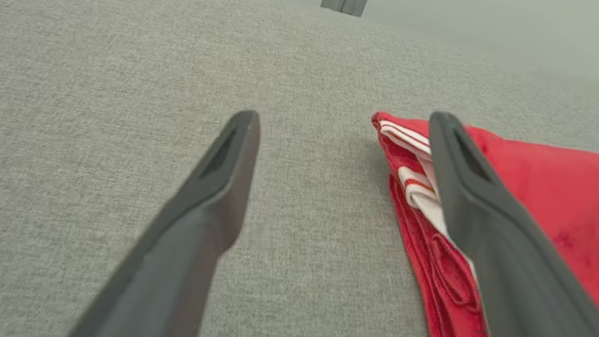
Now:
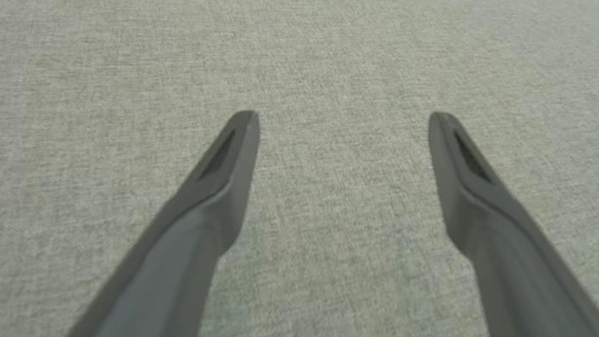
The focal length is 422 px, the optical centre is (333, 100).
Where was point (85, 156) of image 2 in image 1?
[299, 112]
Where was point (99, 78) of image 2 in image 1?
[302, 78]
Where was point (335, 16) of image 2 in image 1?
[427, 73]
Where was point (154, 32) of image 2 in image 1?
[326, 61]
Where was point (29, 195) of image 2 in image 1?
[278, 121]
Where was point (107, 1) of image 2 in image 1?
[300, 39]
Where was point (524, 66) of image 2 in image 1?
[548, 130]
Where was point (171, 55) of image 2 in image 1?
[336, 75]
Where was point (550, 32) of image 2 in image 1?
[575, 115]
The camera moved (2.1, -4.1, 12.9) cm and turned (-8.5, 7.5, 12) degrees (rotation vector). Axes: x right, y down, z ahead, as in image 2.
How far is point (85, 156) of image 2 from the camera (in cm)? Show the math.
Match in image 1: (299, 112)
Lens distortion: small
With the camera's turn undone = (299, 112) rotated by (8.5, -7.5, -12) degrees = (239, 62)
Parallax in x = 239 - 85 = 154 px
Pixels from centre = 239 - 333 = -94 px
Depth = (focal length * move right - pixels from centre * move ahead) / parallax = (422 * 2.1 - (-94) * 12.9) / 154 = (886.2 - (-1212.6)) / 154 = 2098.8 / 154 = 13.6 cm
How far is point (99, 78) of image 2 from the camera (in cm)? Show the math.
Match in image 1: (302, 78)
Lens distortion: small
With the camera's turn undone = (302, 78) rotated by (8.5, -7.5, -12) degrees = (234, 27)
Parallax in x = 234 - 99 = 135 px
Pixels from centre = 234 - 333 = -99 px
Depth = (focal length * move right - pixels from centre * move ahead) / parallax = (422 * 2.1 - (-99) * 12.9) / 135 = (886.2 - (-1277.1)) / 135 = 2163.3 / 135 = 16.0 cm
